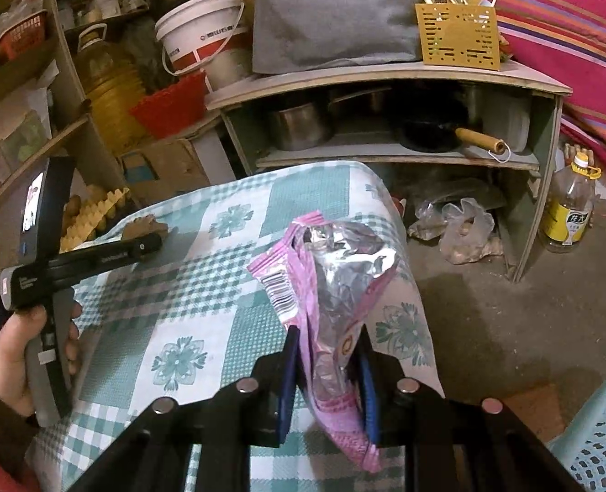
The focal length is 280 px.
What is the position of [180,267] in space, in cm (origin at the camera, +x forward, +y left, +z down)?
(25.2, 11.8, 2.0)

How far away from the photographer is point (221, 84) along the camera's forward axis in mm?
734

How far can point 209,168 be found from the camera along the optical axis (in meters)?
0.601

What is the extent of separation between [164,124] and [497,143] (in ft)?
2.403

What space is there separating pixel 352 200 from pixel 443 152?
418mm

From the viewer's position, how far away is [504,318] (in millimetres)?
581

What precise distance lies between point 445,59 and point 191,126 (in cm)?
58.5

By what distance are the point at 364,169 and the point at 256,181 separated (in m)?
0.119

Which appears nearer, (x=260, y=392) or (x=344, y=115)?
(x=260, y=392)

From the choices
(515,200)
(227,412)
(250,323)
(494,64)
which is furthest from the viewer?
(515,200)

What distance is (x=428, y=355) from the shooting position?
5.27 inches

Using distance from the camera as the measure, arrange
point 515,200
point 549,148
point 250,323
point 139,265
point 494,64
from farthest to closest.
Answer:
point 515,200 > point 549,148 > point 494,64 > point 139,265 > point 250,323

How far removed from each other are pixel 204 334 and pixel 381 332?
12.0 cm

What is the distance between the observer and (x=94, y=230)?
592 mm

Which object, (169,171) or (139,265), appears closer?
(139,265)

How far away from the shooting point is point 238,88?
2.179ft

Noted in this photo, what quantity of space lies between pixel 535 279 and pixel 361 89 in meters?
0.731

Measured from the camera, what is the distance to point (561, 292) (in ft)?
1.801

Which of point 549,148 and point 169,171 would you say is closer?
point 549,148

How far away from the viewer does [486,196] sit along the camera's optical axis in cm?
69.8

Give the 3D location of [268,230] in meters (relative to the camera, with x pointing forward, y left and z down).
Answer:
(0.247, 0.031, -0.014)

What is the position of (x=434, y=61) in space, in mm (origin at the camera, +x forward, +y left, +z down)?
(405, -239, -354)

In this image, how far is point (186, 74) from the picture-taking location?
0.694m
